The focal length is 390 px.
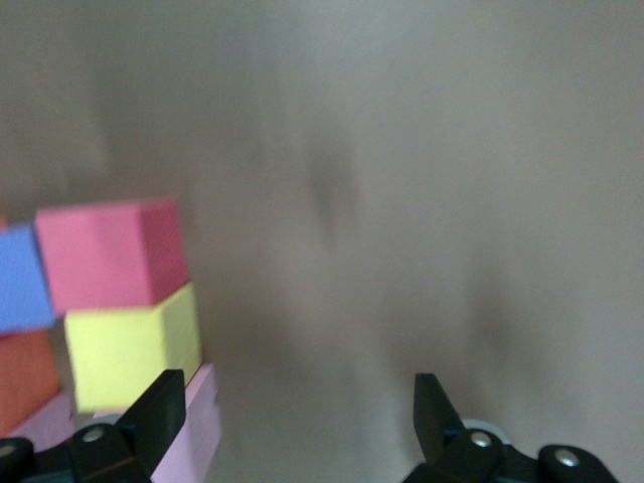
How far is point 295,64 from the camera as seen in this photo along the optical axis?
0.862ft

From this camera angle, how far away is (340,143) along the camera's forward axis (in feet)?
0.889

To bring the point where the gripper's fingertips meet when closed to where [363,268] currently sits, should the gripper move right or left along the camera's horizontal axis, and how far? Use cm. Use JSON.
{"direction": "right", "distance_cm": 3.8}

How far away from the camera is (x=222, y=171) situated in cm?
27.4

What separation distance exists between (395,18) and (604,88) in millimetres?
151

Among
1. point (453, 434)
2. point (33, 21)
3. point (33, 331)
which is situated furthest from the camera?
point (33, 331)

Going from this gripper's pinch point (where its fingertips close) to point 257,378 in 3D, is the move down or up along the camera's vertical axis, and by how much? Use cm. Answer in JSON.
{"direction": "down", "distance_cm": 4.0}

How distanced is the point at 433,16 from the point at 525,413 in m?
0.301

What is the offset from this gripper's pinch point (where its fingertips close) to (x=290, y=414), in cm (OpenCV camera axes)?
(-1.7, 6.9, 14.0)

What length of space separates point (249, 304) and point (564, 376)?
249 mm

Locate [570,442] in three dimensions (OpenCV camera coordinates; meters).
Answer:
(0.195, 0.157, 0.308)

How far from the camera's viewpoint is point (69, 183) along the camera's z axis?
0.904 feet

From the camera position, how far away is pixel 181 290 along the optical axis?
0.272m

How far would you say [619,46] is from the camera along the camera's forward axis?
0.858ft

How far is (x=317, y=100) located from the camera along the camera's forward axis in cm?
26.6

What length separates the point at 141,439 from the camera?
0.379ft

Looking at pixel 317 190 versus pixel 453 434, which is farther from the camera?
pixel 317 190

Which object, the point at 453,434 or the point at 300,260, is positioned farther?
the point at 300,260

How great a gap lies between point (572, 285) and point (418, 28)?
0.215 metres

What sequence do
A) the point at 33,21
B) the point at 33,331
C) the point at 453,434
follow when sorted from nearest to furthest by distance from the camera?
the point at 453,434 → the point at 33,21 → the point at 33,331

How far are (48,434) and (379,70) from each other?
34.8 centimetres

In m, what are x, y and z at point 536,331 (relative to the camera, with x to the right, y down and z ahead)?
(0.160, 0.065, 0.293)

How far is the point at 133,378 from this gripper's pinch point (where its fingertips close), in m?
0.130

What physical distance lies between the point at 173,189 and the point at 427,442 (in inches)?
9.04

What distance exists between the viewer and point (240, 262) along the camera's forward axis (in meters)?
0.285

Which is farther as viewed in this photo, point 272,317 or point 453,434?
point 272,317

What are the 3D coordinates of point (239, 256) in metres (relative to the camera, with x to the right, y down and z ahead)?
(-0.062, 0.007, 0.284)
